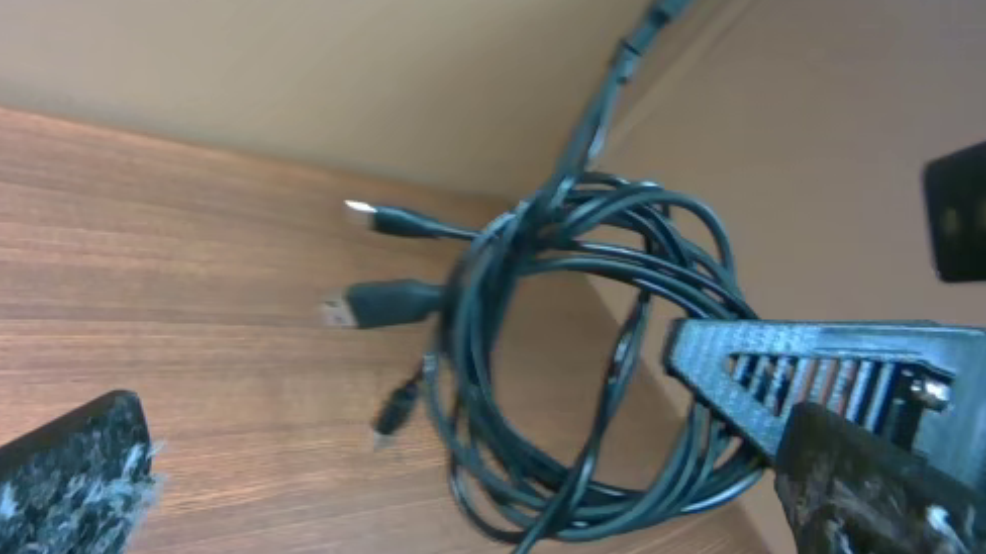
[INFO] side shift to align with the tiny connector at pixel (374,306): Left by 3.2 centimeters
[INFO] forward distance from fingertips along the gripper's axis to the tiny connector at pixel (374,306): 10.9 centimeters
